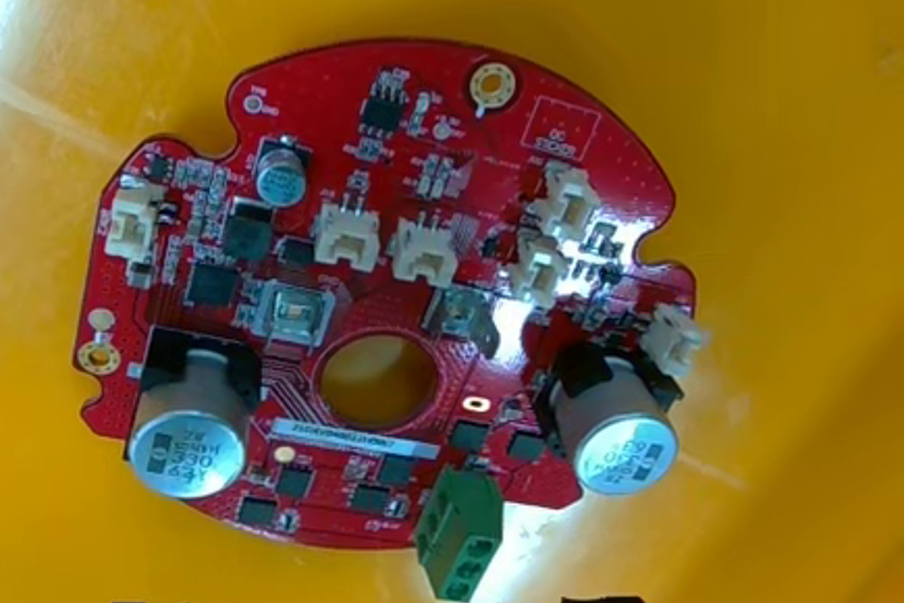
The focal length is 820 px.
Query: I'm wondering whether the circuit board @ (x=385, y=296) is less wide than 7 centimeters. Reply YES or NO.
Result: NO
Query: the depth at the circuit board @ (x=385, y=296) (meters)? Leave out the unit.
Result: 0.121
